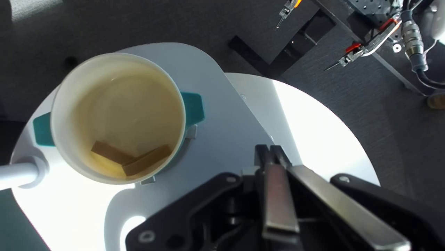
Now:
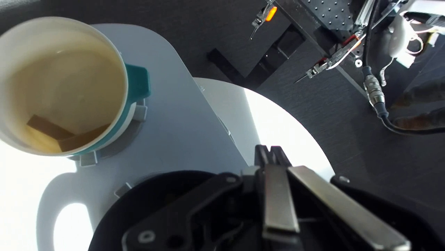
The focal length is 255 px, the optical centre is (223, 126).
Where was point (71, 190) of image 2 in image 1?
[132, 206]
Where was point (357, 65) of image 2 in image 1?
[395, 50]
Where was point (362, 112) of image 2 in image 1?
[394, 90]
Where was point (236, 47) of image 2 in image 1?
[257, 32]
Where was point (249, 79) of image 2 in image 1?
[274, 65]
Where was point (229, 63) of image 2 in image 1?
[251, 50]
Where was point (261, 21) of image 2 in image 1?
[289, 11]
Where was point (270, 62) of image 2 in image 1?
[296, 48]
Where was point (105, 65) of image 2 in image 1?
[155, 87]
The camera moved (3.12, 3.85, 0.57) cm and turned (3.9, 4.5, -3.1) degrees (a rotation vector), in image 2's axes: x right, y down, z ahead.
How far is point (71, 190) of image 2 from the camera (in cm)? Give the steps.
In image 1: (132, 206)
Lens distortion: small
With the camera's turn undone = (132, 206) rotated by (-3.9, -4.5, 3.1) degrees = (101, 223)
Disparity in y = 223 - 190 = 33 px
Pixels from centre = 223 - 126 = 97 px
Depth = (focal length * move down - pixels from centre * move ahead) / disparity = (255 * 3.85 - 97 * 0.57) / 33 = (981.75 - 55.29) / 33 = 926.46 / 33 = 28.1 cm
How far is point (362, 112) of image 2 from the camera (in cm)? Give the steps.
In image 1: (394, 90)
Lens distortion: small
With the camera's turn undone = (394, 90) rotated by (-3.9, -4.5, 3.1) degrees = (367, 117)
Disparity in x = 367 - 362 = 5 px, too small to triangulate
Estimated depth: about 169.9 cm
